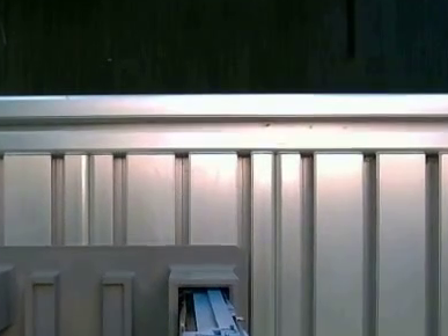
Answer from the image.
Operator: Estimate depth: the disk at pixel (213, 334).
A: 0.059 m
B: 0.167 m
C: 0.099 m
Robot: B
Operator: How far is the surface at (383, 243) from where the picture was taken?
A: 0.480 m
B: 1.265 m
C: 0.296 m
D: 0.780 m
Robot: C
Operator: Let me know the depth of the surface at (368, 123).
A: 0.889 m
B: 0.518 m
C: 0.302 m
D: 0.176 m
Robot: C
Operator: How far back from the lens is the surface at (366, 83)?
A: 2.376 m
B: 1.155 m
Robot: B
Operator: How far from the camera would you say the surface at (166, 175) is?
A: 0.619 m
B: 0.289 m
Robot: B
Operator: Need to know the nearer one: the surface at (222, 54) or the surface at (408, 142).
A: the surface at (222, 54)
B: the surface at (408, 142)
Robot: B
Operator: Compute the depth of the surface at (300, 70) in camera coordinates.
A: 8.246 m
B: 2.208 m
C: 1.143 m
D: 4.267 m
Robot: C
